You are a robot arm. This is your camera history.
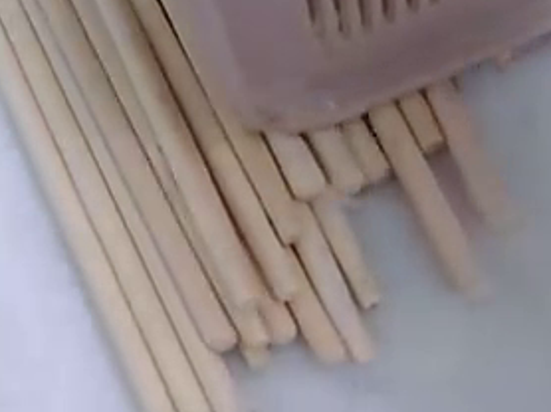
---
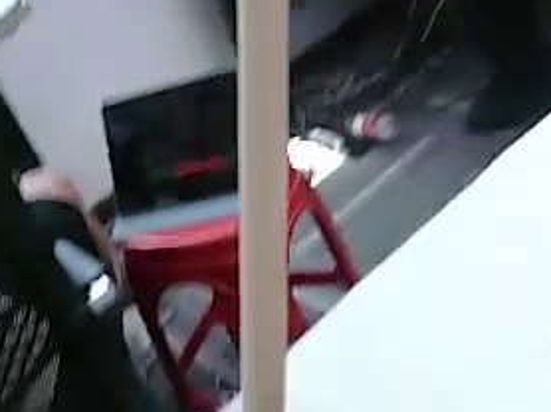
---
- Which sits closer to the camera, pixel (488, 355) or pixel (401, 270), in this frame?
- Pixel (488, 355).
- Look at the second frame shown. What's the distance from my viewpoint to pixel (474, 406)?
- 0.505 meters.
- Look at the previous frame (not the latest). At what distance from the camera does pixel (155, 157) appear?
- 0.162 meters.
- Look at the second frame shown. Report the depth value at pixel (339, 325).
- 0.602 meters.
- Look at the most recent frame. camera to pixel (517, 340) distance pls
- 0.536 meters.
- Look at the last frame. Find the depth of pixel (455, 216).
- 0.655 meters.
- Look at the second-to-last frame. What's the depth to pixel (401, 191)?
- 0.152 meters.
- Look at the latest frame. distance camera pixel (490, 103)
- 2.125 meters.
